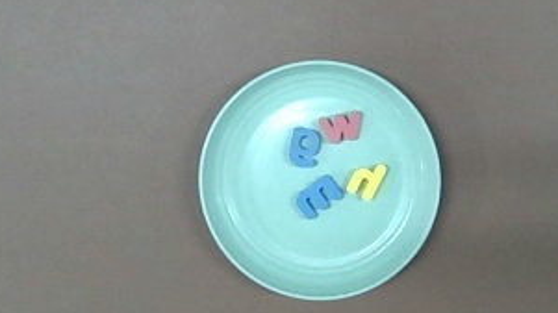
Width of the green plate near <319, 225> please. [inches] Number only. 7.9
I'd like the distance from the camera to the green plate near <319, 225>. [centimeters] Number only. 61.5
